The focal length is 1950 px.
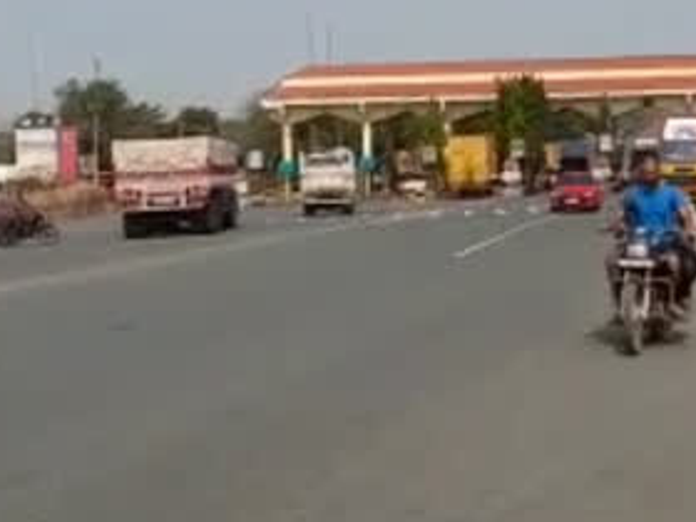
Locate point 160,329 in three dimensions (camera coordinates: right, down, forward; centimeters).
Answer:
(-180, 65, 1922)

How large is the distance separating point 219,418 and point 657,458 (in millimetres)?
3252

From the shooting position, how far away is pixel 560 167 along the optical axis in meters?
61.9

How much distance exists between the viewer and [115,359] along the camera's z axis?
1644cm

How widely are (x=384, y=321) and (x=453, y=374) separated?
4.85 m

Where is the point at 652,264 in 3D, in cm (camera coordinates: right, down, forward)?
(255, 4, 1626)

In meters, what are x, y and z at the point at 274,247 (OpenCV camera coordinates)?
(-1.38, -0.27, 37.60)

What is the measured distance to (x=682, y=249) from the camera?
1666 centimetres

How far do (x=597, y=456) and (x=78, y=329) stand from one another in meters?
9.99

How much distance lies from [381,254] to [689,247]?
55.0 feet

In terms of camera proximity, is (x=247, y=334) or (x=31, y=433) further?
(x=247, y=334)

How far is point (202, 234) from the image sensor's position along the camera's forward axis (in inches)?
1909

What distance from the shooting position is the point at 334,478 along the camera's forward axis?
32.7ft

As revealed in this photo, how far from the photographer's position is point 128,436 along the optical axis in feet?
38.7

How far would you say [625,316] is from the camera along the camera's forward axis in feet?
52.5

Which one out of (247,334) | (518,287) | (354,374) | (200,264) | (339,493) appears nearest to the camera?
(339,493)

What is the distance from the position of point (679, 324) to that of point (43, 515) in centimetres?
974

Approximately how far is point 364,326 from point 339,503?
31.9ft

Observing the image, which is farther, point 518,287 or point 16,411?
point 518,287

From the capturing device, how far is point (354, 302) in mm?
22265

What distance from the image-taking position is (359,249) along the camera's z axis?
35377 millimetres

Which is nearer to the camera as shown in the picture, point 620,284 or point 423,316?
point 620,284

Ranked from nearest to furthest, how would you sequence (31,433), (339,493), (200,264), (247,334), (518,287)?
(339,493) < (31,433) < (247,334) < (518,287) < (200,264)
